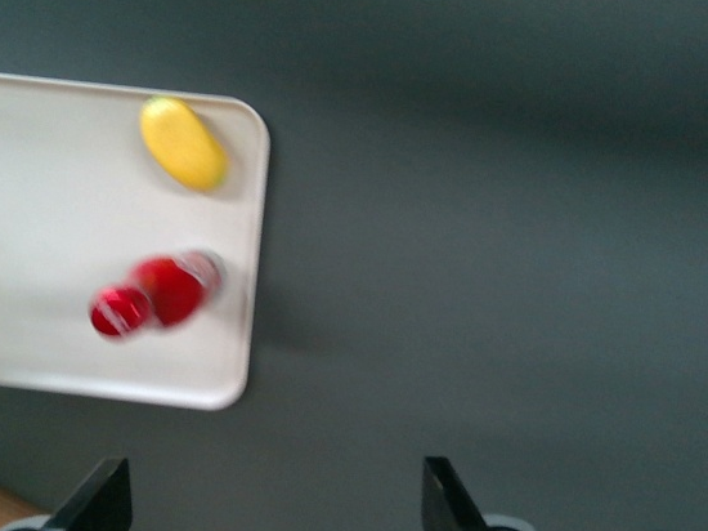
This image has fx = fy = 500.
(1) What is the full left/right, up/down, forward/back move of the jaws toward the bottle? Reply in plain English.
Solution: 8.0 centimeters left, 3.4 centimeters up and 15.4 centimeters forward to reach the bottle.
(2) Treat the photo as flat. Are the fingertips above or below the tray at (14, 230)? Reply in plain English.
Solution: The fingertips appear below the tray at (14, 230) in the photo.
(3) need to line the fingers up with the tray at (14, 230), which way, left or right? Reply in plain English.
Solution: Easy: left.
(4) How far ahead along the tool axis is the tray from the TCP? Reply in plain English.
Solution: About 29.4 centimeters along the axis.
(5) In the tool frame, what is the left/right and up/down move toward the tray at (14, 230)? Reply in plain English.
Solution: To line the gripper up with the tray at (14, 230) in its own frame, it should move 24.7 centimeters left and 7.5 centimeters up.
